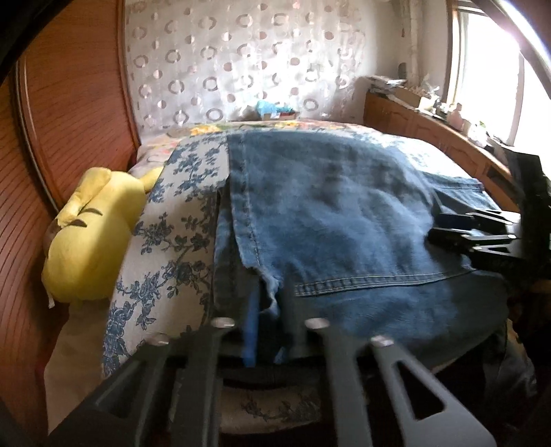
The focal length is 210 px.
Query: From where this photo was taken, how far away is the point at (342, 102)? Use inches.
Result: 72.2 in.
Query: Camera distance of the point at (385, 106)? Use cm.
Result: 161.6 cm.
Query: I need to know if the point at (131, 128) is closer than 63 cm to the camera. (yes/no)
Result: No.
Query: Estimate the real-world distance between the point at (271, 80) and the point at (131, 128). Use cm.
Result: 139.9 cm.
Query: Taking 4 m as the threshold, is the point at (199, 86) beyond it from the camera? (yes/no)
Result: No.
